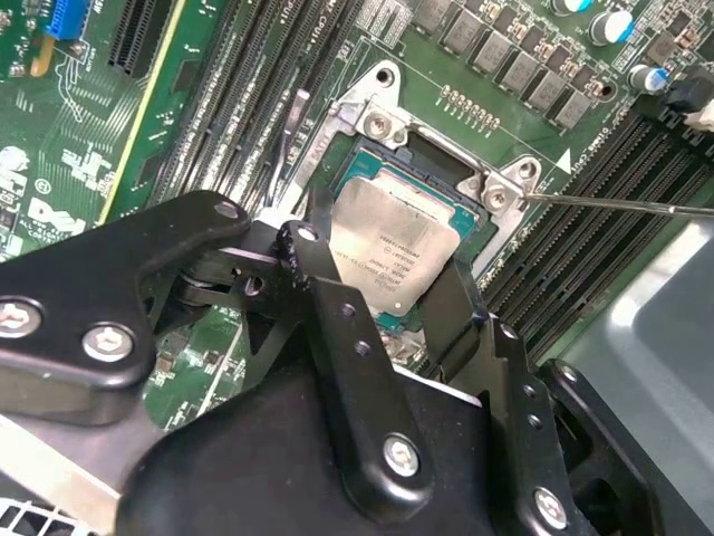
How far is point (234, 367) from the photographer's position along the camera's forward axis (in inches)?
7.32

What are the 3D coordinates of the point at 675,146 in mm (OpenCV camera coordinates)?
(105, -39, 143)

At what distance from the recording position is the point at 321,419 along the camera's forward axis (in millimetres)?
71

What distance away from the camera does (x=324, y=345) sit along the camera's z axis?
0.259 feet

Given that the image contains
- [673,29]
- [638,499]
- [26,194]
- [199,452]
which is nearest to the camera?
[199,452]

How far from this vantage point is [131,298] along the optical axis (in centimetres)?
7.1

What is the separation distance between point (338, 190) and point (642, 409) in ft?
0.406

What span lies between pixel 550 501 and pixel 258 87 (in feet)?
0.420

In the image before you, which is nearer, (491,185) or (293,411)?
(293,411)

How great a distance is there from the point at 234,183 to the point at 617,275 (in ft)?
0.473

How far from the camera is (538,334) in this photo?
0.579ft

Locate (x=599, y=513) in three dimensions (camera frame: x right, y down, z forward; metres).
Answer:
(0.052, 0.053, 0.093)

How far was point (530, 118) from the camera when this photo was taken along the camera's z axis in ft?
0.461

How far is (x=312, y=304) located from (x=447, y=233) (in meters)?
0.072

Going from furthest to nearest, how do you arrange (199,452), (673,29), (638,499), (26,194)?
(26,194), (673,29), (638,499), (199,452)

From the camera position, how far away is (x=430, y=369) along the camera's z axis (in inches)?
7.20

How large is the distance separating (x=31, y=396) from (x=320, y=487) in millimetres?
40

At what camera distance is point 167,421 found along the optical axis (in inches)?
7.83

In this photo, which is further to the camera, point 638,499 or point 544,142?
point 544,142

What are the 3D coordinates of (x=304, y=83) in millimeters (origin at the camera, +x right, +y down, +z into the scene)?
(-16, -56, 135)

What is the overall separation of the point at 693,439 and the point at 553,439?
0.074 meters

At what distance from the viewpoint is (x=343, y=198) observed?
0.140 m
